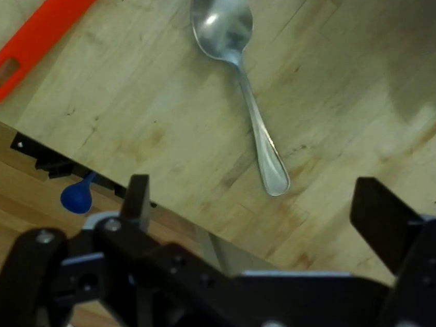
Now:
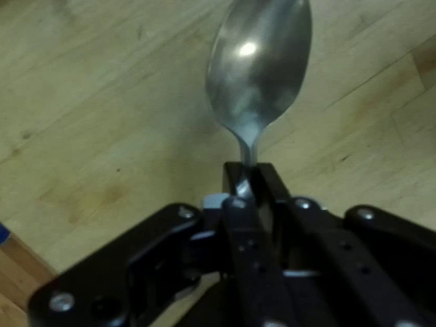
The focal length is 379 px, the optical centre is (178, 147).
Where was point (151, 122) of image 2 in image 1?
[164, 87]
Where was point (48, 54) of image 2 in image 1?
[94, 68]
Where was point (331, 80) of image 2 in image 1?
[269, 23]
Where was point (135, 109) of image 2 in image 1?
[153, 82]
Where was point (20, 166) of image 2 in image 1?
[99, 136]
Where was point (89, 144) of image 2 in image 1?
[133, 111]
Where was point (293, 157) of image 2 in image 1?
[261, 79]
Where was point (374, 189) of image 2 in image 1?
[326, 82]
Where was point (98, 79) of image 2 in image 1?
[126, 72]
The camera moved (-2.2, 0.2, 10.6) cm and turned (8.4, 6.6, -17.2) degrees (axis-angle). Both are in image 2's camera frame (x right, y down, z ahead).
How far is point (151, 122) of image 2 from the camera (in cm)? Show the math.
Match in image 1: (164, 87)
Lens distortion: small
Without the rotation = (164, 87) rotated by (-8.4, -6.6, 17.2) degrees = (131, 134)
Disparity in x = 131 − 151 = -20 px
Pixels from centre = 131 − 178 = -47 px
Depth = (focal length × move right − pixels from centre × move ahead) / disparity = (379 × (-2.2) − (-47) × 10.6) / (-20) = (-833.8 − (-498.2)) / (-20) = -335.6 / (-20) = 16.8 cm
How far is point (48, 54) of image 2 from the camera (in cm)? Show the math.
Match in image 1: (94, 68)
Lens distortion: small
Without the rotation = (94, 68) rotated by (-8.4, -6.6, 17.2) degrees = (69, 95)
Disparity in y = 95 − 54 = 41 px
Pixels from centre = 95 − 147 = -52 px
Depth = (focal length × move down − pixels from centre × move ahead) / disparity = (379 × 0.2 − (-52) × 10.6) / 41 = (75.8 − (-551.2)) / 41 = 627 / 41 = 15.3 cm
